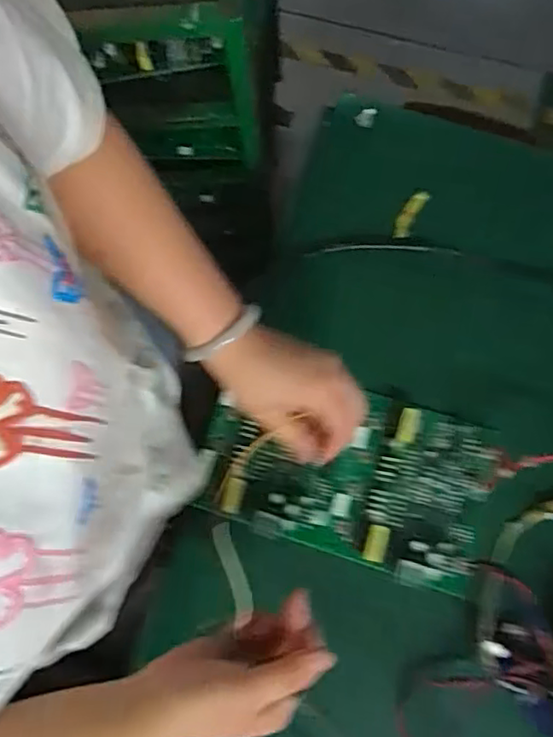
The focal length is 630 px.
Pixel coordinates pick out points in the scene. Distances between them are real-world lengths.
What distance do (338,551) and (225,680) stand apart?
0.621 feet

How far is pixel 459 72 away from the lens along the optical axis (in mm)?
1529

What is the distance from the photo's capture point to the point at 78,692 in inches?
16.87

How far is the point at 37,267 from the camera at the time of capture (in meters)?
0.257

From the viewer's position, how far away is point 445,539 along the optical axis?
0.573 meters

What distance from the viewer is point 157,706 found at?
1.367 feet

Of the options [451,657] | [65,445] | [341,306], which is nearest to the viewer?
[65,445]

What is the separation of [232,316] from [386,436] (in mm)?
217

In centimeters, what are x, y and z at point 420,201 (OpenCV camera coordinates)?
(15.2, -17.8, 64.7)

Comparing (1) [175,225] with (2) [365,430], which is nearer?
(1) [175,225]

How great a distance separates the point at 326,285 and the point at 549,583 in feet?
1.121

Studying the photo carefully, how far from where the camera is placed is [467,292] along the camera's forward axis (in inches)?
24.77

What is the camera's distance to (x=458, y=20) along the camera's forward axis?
1.661 meters

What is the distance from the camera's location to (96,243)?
0.424m

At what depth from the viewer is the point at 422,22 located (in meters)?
1.697

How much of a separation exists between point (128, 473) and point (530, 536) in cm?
38.6

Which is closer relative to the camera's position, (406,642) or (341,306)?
(406,642)

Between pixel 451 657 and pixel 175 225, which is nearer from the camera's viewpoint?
pixel 175 225

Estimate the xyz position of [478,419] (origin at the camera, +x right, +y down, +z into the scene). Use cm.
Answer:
(19.5, 4.6, 60.7)

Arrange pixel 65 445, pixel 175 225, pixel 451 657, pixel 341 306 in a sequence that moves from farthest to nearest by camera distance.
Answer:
1. pixel 341 306
2. pixel 451 657
3. pixel 175 225
4. pixel 65 445

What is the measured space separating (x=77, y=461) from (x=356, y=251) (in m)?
0.421

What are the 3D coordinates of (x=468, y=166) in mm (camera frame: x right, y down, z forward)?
(214, -227, 681)

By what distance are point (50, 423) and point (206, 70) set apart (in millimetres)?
535
